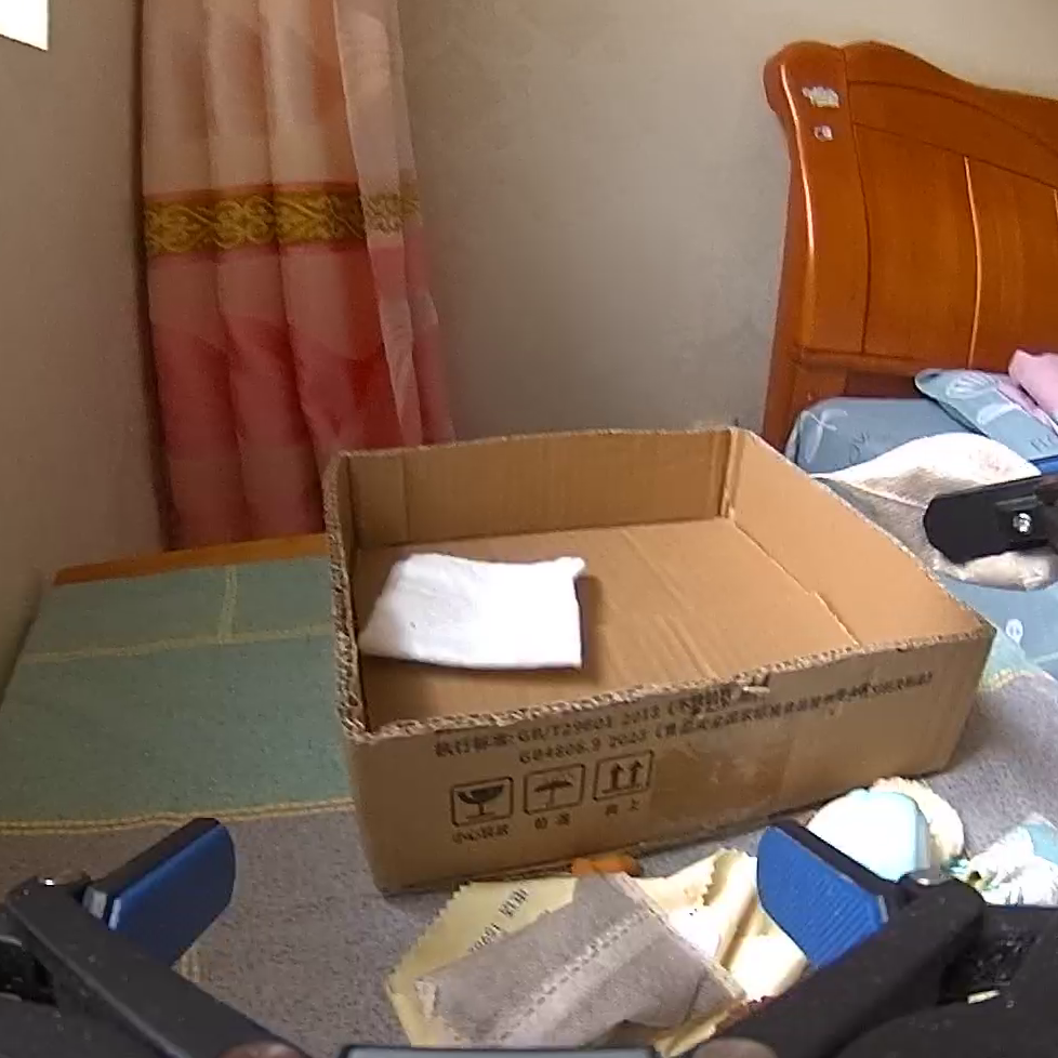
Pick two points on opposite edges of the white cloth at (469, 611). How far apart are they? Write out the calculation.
Real size ≈ 9.8 cm
Edge pixels: (372, 609), (578, 614)
Size in the image = sqrt((578 - 372)^2 + (614 - 609)^2) = 206 px
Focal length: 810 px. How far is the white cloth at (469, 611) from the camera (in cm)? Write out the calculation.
Depth = focal length * real size / size in the image = 810 * 9.8 / 206 = 38.5 cm
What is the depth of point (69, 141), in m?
0.48
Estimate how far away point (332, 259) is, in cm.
77.7
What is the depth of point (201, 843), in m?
0.12
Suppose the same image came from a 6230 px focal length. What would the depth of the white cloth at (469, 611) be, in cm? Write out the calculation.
Depth = focal length * real size / size in the image = 6230 * 9.8 / 206 = 296.4 cm
